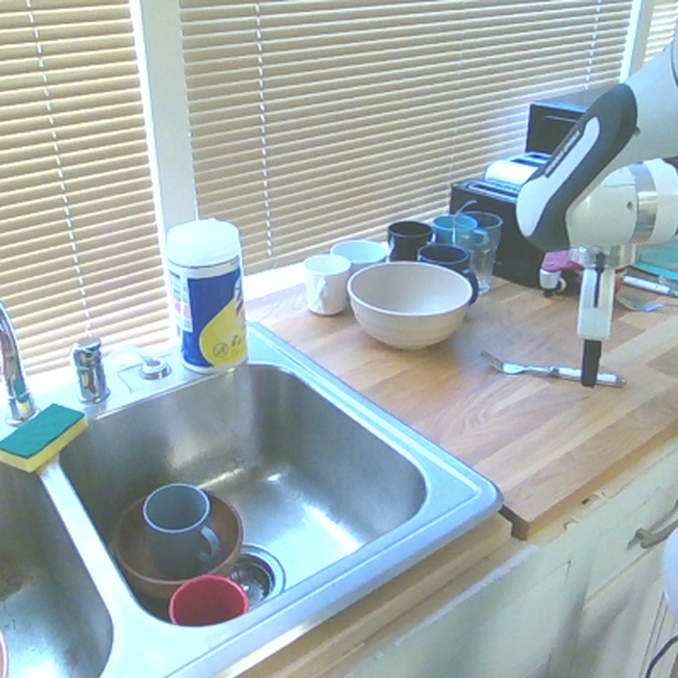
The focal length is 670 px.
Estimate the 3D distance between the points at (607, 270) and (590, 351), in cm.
11.2
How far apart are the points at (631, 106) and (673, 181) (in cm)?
18.9
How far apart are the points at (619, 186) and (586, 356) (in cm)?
26.0
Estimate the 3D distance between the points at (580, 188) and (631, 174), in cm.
11.0
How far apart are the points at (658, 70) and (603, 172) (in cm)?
10.8
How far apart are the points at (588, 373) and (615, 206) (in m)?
0.27
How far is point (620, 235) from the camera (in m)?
0.74
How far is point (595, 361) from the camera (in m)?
0.88
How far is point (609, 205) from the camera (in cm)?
73.1
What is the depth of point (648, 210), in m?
0.72
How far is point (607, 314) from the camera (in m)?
0.81
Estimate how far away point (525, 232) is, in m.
0.78
